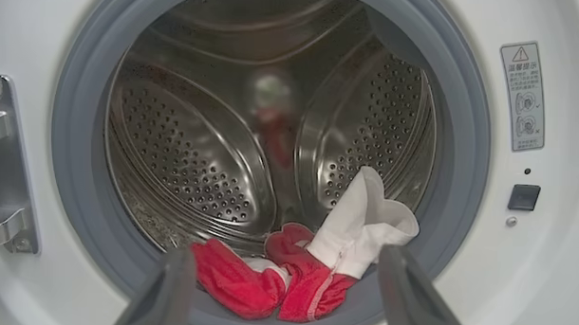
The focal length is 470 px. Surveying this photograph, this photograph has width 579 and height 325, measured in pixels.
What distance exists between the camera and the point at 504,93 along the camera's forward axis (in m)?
0.348

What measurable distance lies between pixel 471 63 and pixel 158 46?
18.79 inches

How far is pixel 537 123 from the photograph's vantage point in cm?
35.6

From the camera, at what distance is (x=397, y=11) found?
1.061 feet

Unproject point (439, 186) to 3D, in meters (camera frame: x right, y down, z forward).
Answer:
(0.129, 0.021, 0.393)

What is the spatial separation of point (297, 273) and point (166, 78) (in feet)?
1.253

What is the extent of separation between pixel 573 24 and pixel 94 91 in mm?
335

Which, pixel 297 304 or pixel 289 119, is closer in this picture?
pixel 297 304

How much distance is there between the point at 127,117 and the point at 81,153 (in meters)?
0.389

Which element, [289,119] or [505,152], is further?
[289,119]

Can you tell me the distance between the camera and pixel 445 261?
0.389 metres

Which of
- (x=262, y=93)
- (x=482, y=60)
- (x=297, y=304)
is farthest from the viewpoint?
(x=262, y=93)

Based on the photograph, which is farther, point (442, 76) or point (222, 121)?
point (222, 121)

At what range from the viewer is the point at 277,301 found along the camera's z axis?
42.9cm

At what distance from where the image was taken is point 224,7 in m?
0.650

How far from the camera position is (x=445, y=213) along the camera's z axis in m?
0.376

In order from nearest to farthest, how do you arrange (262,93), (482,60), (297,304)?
1. (482,60)
2. (297,304)
3. (262,93)

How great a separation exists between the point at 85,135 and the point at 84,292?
0.141 m

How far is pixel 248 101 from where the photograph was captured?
0.709 meters

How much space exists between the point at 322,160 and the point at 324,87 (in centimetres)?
11.1

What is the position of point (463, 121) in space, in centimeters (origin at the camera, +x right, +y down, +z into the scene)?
(13.1, -3.0, 35.1)

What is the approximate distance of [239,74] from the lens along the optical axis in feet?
2.285

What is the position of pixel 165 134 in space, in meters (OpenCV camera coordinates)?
(-0.193, -0.043, 0.728)
